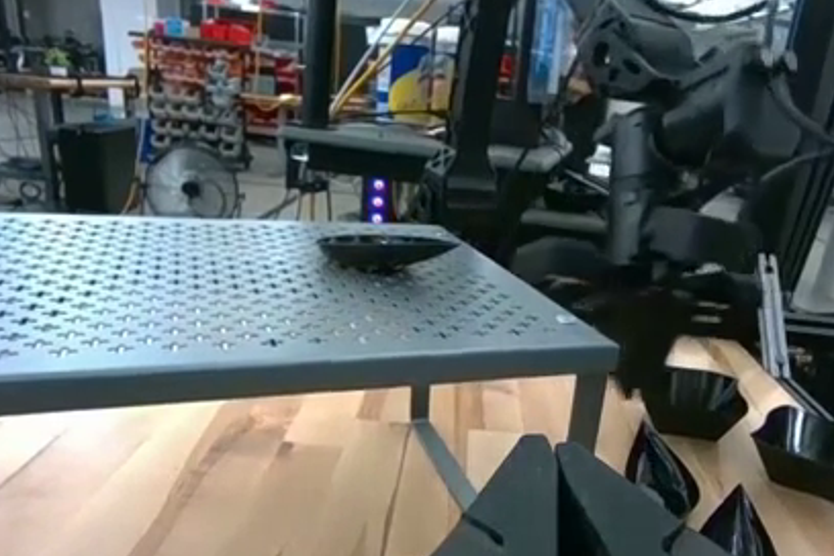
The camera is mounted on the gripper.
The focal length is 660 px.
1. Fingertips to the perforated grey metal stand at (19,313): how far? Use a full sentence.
The separation between the fingertips and the perforated grey metal stand at (19,313) measures 22.4 cm.
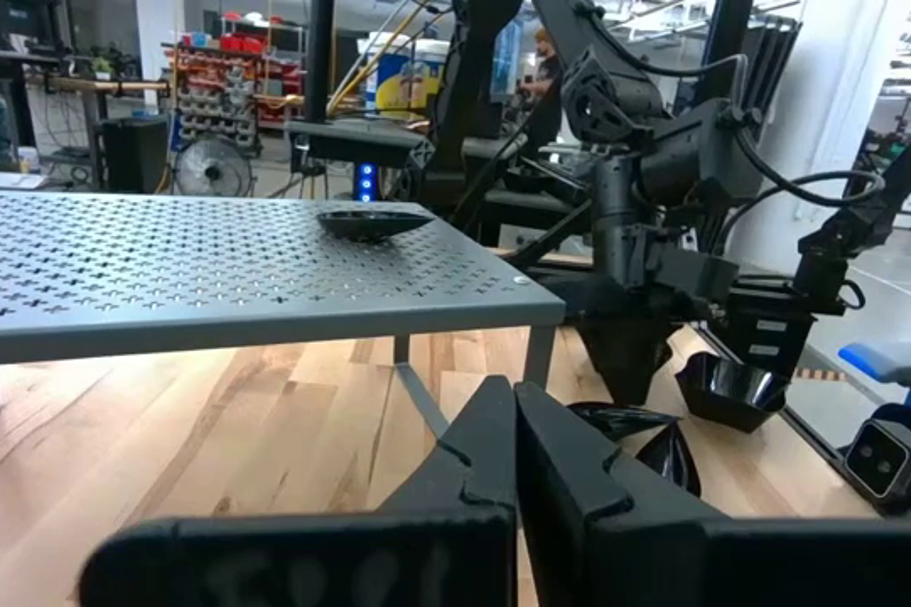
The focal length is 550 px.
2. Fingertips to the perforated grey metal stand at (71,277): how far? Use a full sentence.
The separation between the fingertips and the perforated grey metal stand at (71,277) measures 22.2 cm.
